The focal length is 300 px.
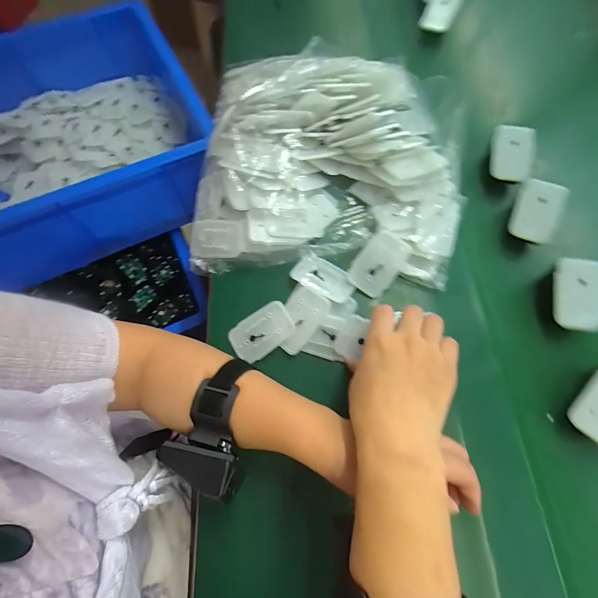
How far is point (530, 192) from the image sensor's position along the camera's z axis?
324mm

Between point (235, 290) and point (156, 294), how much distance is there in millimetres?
212

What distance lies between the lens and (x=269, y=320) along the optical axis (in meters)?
0.321

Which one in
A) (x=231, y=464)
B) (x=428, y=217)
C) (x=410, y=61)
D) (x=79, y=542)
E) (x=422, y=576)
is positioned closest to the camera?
(x=422, y=576)

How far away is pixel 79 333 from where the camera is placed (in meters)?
0.229

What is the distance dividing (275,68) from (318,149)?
113mm

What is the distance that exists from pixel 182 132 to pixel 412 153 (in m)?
0.367

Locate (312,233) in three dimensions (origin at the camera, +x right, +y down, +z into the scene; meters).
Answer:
(0.016, -0.077, 0.359)

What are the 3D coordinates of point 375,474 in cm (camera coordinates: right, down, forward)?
(4.6, 10.6, 18.2)

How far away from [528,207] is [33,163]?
0.700 m

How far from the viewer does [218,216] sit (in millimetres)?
359

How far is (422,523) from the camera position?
161 mm

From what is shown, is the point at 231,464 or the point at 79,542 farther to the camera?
the point at 231,464

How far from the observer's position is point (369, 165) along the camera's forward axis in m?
0.371

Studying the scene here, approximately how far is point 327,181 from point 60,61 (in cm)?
74.8

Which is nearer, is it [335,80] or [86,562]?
[86,562]

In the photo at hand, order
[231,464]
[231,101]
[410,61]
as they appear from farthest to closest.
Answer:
1. [410,61]
2. [231,101]
3. [231,464]

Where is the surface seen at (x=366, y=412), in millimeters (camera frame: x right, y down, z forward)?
(46, 78, 207)

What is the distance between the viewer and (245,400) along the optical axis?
24.9 cm

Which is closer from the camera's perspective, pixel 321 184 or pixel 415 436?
pixel 415 436

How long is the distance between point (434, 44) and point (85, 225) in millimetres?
607

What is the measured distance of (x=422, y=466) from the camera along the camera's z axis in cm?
17.7

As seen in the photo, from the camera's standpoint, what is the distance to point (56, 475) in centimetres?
18.6
